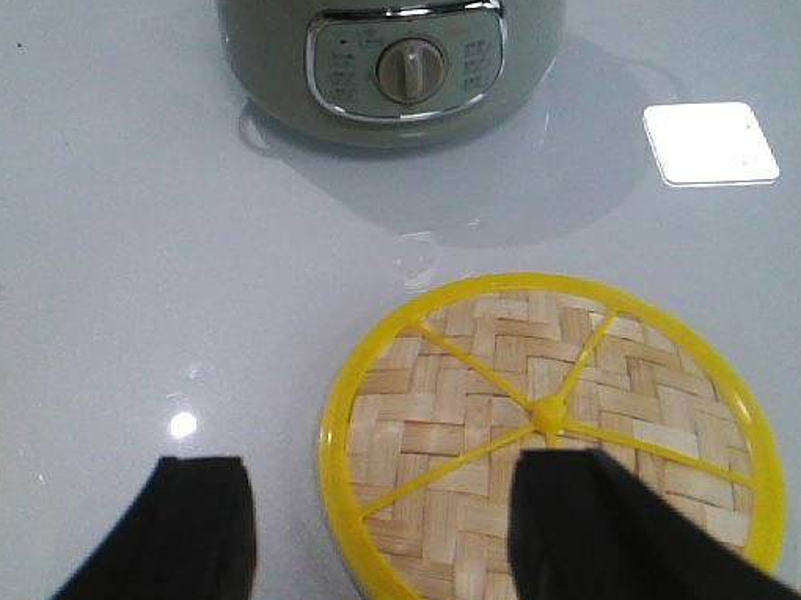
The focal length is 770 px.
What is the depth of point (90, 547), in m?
0.378
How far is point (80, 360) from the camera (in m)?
0.444
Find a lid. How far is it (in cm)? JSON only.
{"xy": [487, 369], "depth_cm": 39.0}
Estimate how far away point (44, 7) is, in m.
0.673
